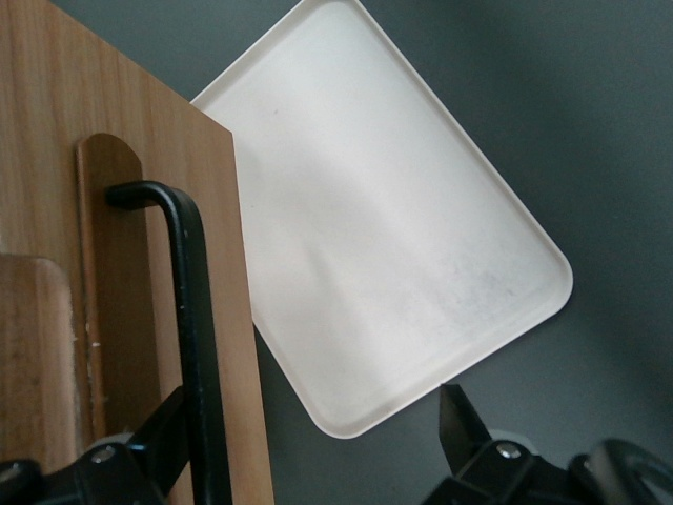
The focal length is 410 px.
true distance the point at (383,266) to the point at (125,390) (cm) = 27.6
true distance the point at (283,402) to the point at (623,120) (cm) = 40.0
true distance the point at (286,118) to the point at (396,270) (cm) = 19.4
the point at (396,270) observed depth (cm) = 38.2
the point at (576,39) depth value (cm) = 34.5
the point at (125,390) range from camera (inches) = 5.4
